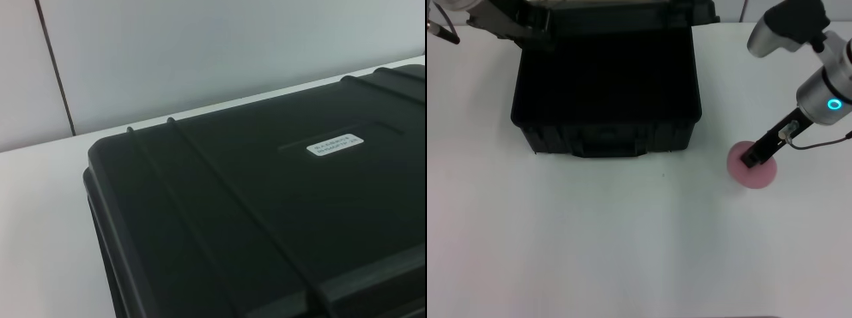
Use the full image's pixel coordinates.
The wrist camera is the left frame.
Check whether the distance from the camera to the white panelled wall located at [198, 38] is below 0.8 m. yes
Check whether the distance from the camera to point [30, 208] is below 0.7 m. yes
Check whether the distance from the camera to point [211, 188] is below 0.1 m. no
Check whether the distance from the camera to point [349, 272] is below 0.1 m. no
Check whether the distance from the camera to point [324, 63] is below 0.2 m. no
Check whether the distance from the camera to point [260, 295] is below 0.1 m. no
